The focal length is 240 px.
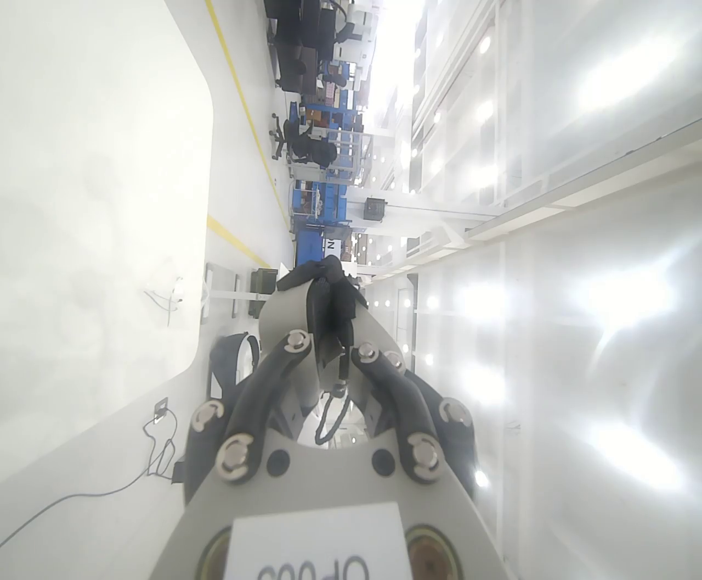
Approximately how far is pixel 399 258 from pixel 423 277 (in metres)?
1.119

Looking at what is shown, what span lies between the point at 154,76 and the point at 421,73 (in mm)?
7826

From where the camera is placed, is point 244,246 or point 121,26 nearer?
point 121,26

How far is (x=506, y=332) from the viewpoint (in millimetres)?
4464

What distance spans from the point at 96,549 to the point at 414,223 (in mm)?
6763

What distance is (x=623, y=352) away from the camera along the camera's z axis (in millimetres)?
3069

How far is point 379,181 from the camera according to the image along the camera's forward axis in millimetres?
7124

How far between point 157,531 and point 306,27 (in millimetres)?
5166

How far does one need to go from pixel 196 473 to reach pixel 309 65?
15.619ft

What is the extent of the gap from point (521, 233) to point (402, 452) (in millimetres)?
5756

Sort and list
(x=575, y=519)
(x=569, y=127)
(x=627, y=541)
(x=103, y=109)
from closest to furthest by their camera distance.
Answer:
(x=103, y=109)
(x=627, y=541)
(x=575, y=519)
(x=569, y=127)

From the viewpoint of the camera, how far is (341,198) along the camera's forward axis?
610.6 centimetres

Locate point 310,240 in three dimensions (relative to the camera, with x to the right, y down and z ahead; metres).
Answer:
(-0.718, -1.277, 6.491)

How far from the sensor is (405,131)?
6530mm

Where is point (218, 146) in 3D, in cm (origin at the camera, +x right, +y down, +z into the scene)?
(-99.7, -118.1, 204.7)

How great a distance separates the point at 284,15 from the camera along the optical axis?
116.96 inches

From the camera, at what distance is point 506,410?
168.33 inches

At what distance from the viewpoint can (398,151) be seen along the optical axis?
266.06 inches

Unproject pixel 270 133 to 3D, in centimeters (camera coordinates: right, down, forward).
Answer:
(-102.0, -234.9, 372.3)

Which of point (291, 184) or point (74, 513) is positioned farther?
point (291, 184)

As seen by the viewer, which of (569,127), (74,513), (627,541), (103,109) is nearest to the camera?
(103,109)

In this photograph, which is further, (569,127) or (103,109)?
(569,127)

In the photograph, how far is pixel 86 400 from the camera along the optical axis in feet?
0.918
